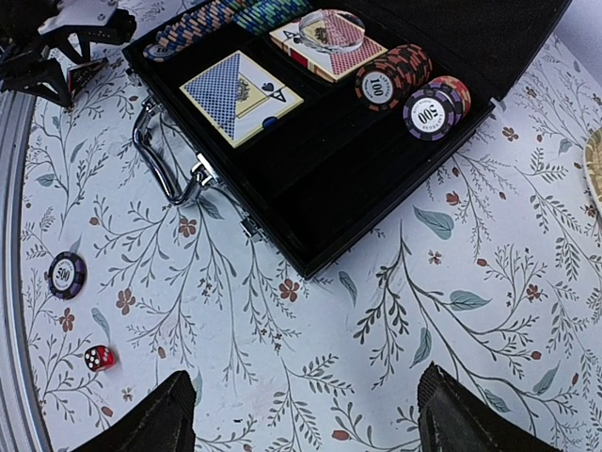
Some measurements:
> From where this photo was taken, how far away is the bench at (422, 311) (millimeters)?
approximately 197 mm
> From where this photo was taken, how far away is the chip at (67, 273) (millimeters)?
approximately 210 mm
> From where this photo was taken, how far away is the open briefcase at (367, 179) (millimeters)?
approximately 219 mm
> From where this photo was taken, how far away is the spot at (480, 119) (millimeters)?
approximately 212 mm
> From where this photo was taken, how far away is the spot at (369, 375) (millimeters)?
approximately 185 mm
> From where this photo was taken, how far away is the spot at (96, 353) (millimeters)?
approximately 180 mm
